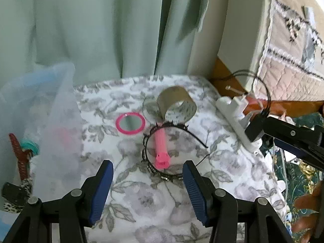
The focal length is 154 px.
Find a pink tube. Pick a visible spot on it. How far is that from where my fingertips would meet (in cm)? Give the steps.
Where the fingertips would meet: at (146, 163), depth ≈ 13.1 cm
Pink tube: at (161, 149), depth ≈ 31.1 cm
Ahead = object depth - fingertip depth = 31.1 - 13.1 = 18.0 cm
Right of the fingertips ≈ 3.2 cm
Down from the fingertips ≈ 1.9 cm
Distance = sqrt(ahead^2 + right^2 + down^2) = sqrt(18.0^2 + 3.2^2 + 1.9^2) = 18.4 cm
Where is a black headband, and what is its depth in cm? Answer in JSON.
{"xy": [146, 154], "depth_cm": 32.1}
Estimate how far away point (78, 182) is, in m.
0.268
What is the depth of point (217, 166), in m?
0.306
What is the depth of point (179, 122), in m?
0.388
